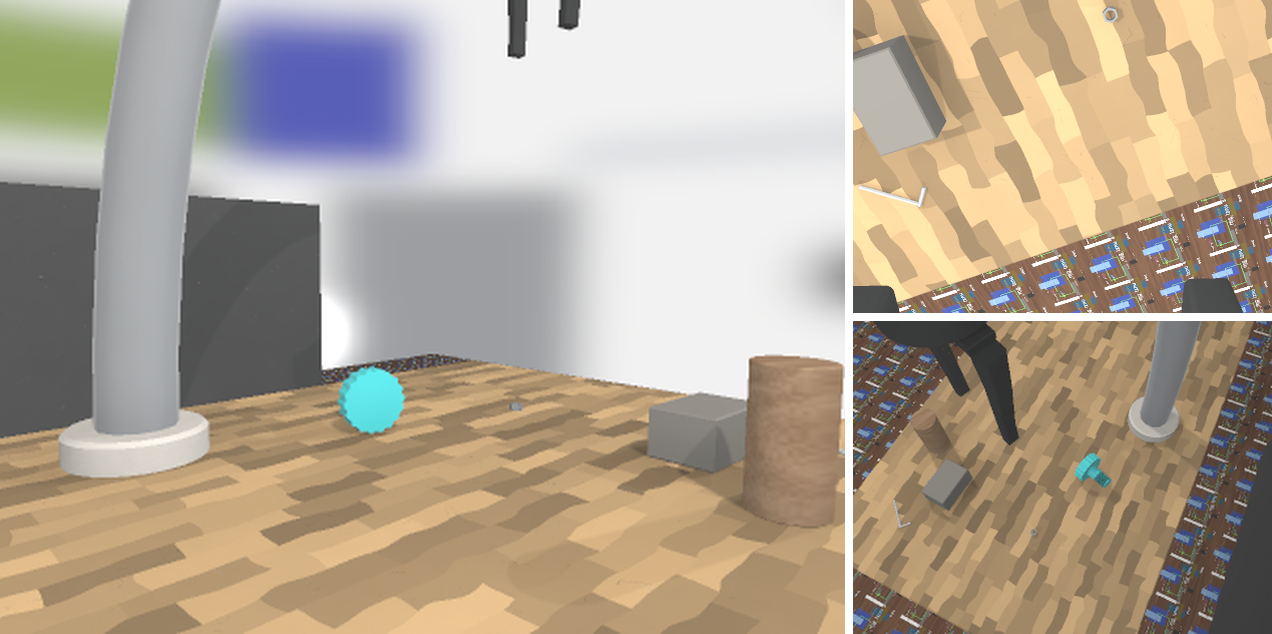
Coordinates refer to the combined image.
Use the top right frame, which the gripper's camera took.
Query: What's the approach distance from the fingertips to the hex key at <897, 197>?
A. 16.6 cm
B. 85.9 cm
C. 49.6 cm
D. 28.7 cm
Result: D
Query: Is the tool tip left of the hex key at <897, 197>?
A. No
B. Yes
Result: A
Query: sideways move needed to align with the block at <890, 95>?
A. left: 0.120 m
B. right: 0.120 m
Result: A
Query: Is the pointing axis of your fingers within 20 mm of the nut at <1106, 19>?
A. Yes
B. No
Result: B
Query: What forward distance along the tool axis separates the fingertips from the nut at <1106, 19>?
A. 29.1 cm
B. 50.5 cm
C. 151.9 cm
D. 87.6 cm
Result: A
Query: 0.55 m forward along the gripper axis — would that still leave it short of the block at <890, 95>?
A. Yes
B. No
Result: B
